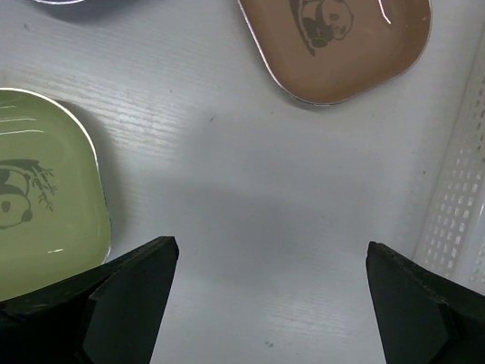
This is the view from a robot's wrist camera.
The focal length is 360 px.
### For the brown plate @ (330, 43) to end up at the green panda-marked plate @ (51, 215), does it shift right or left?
left

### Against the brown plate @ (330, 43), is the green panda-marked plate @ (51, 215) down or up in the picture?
down

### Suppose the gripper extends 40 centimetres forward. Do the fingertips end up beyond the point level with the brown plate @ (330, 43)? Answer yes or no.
yes

